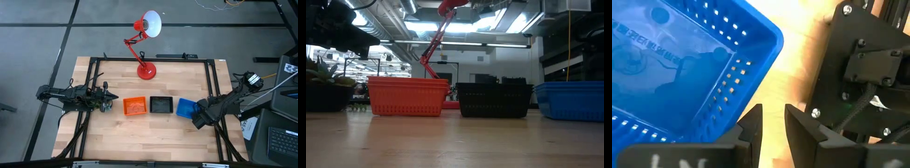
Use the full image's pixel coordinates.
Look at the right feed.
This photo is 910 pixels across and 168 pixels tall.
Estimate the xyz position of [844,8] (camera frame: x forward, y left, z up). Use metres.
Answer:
(0.144, -0.080, 0.074)

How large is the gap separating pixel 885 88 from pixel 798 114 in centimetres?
8.4

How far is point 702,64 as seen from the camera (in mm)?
135

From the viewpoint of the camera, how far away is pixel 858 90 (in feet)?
0.49

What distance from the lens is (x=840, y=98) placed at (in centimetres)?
15.5

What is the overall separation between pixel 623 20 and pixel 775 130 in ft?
0.54

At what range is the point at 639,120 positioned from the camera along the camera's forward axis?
12.7 cm

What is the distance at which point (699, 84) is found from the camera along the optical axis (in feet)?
0.45

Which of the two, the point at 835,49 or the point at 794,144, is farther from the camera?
the point at 835,49

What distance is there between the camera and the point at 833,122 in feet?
0.52

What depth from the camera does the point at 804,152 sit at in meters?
0.07

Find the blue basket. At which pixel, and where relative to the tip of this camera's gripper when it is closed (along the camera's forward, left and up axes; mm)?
(682, 70), offset (22, 79, 31)

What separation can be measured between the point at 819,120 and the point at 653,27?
172 mm

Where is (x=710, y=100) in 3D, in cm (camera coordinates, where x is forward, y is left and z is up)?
(13.4, 4.5, -1.4)

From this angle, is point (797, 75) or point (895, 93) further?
point (797, 75)

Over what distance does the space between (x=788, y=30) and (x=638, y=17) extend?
0.13 metres

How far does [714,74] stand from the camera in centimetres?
13.9

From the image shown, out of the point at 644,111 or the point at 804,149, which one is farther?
the point at 644,111
